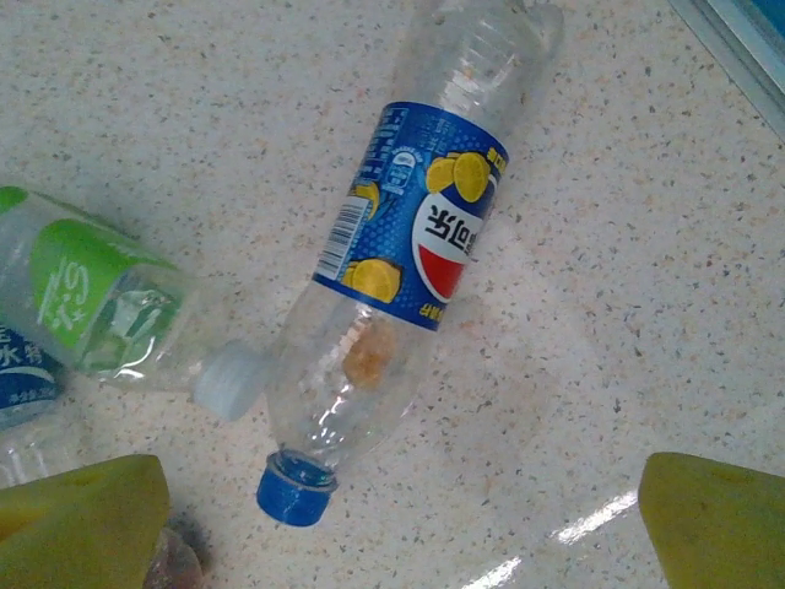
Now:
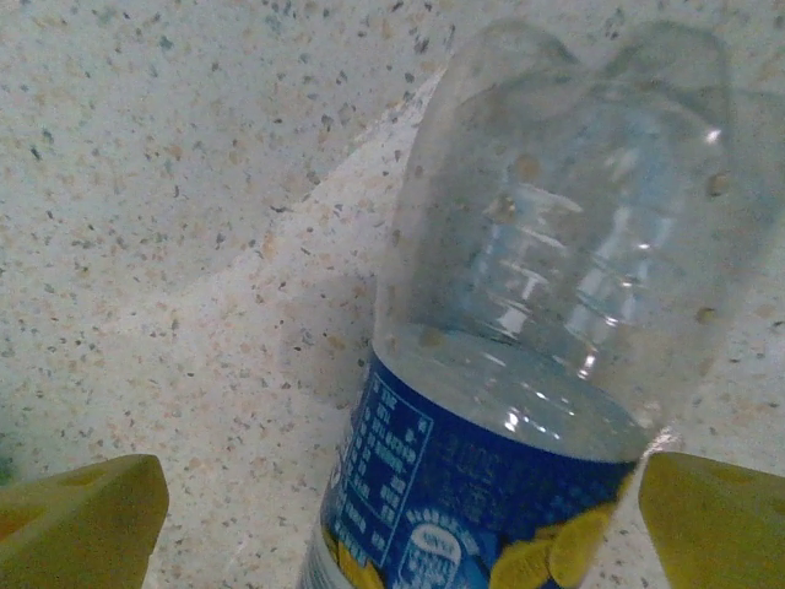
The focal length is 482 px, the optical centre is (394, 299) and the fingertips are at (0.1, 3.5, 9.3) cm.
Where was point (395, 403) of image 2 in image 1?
[392, 112]
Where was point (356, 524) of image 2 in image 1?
[367, 171]
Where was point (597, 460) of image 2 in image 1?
[476, 125]
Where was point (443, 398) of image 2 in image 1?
[412, 99]
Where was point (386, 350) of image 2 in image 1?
[390, 99]
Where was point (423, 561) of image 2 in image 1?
[397, 170]
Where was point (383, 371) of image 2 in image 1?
[388, 105]
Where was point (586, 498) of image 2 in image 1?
[470, 144]
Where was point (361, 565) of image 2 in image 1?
[367, 185]
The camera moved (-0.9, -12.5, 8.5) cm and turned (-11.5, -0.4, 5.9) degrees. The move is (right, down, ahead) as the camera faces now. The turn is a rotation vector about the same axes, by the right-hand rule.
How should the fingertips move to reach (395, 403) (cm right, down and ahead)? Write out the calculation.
Same point in image 1: (392, 112)
Lens distortion: small
Without the rotation = (392, 112) rotated by (11.5, 0.4, -5.9) degrees = (369, -9)
Disparity in y = -9 - 403 = -412 px
Pixels from centre = -9 - 299 = -308 px
Depth = (focal length * move down - pixels from centre * move ahead) / disparity = (482 * (-12.5) - (-308) * 8.5) / (-412) = (-6025 - (-2618)) / (-412) = -3407 / (-412) = 8.3 cm
Right of the camera = (x - centre x) * depth / focal length = (395 - 394) * 8.3 / 482 = 0.0 cm
Down from the camera = (y - centre y) * depth / focal length = (403 - 299) * 8.3 / 482 = 1.8 cm
Offset = (right, down, depth) - fingertips = (0.0, 1.8, 8.3) - (0.1, 3.5, 9.3) = (-0.1, -1.7, -1.0) cm
Between the fingers? no
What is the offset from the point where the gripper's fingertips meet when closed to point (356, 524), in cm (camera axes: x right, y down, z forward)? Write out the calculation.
Same point in image 1: (367, 171)
Lens distortion: small
Without the rotation = (367, 171) rotated by (11.5, 0.4, -5.9) degrees = (349, 64)
Disparity in y = 64 - 524 = -460 px
Pixels from centre = 64 - 299 = -235 px
Depth = (focal length * move down - pixels from centre * move ahead) / disparity = (482 * (-12.5) - (-235) * 8.5) / (-460) = (-6025 - (-1997.5)) / (-460) = -4027.5 / (-460) = 8.8 cm
Right of the camera = (x - centre x) * depth / focal length = (356 - 394) * 8.8 / 482 = -0.7 cm
Down from the camera = (y - centre y) * depth / focal length = (524 - 299) * 8.8 / 482 = 4.1 cm
Offset = (right, down, depth) - fingertips = (-0.7, 4.1, 8.8) - (0.1, 3.5, 9.3) = (-0.8, 0.6, -0.5) cm
Between the fingers? yes
